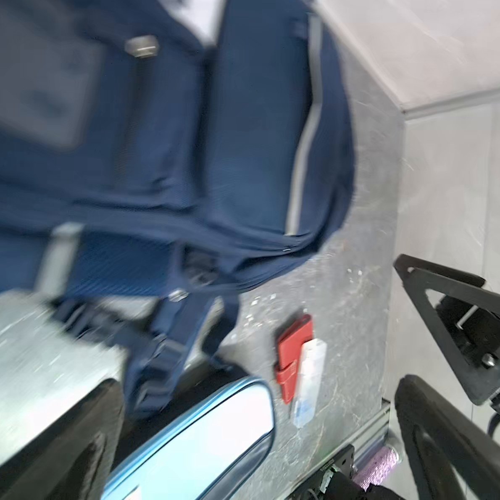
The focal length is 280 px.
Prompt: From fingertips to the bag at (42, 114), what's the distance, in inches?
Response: 7.1 in

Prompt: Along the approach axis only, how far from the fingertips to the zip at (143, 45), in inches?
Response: 6.4 in

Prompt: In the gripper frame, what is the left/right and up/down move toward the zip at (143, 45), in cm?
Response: 7.6 cm left, then 11.1 cm up

